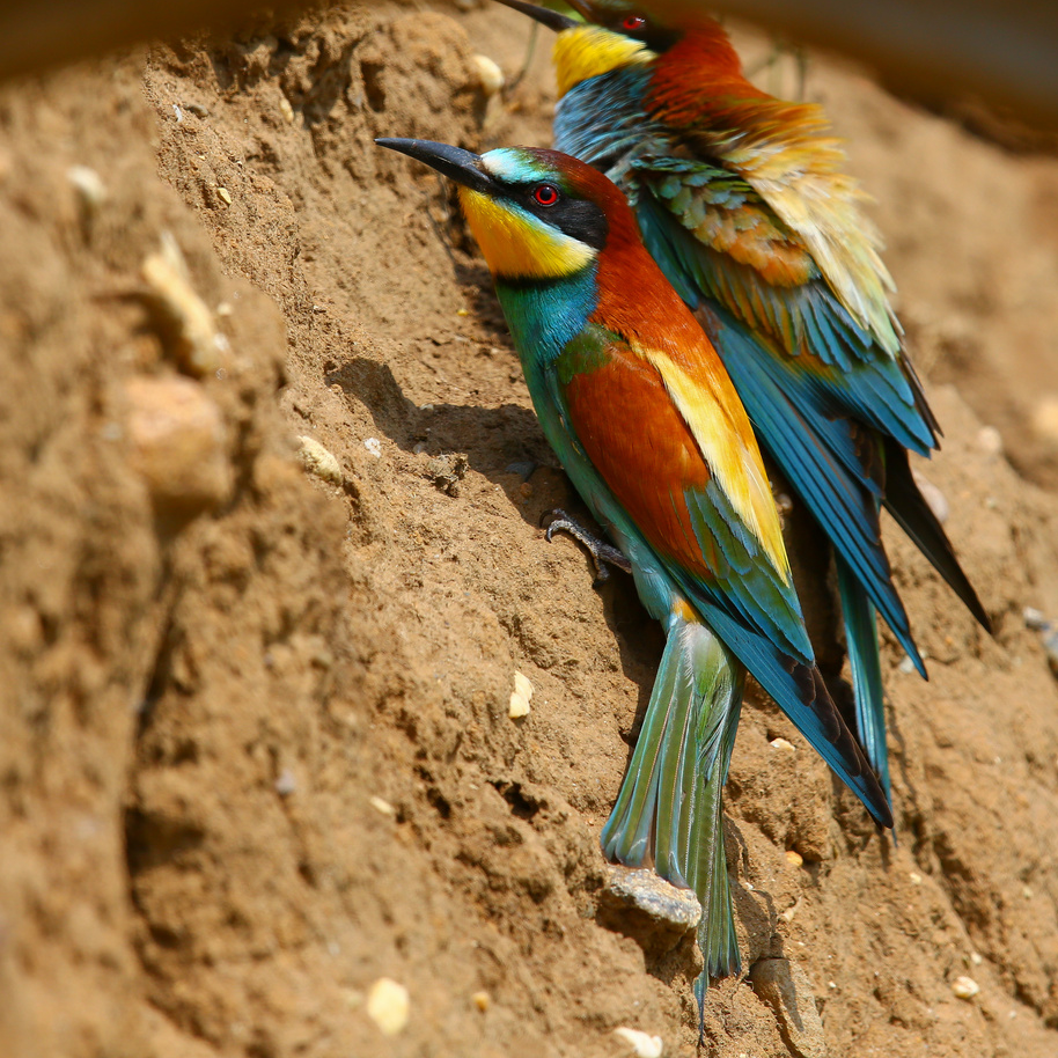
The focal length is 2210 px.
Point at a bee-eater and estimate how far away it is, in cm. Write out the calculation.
Location: (651, 498)
Endpoints: (545, 153), (733, 970)
Size in the image = √((733 - 545)² + (970 - 153)²) = 838 px
Real size ≈ 24.6 cm
Depth = focal length · real size / size in the image = 2210 · 24.6 / 838 = 64.9 cm
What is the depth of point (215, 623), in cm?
48.2
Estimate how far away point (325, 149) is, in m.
0.69
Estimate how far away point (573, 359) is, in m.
0.66
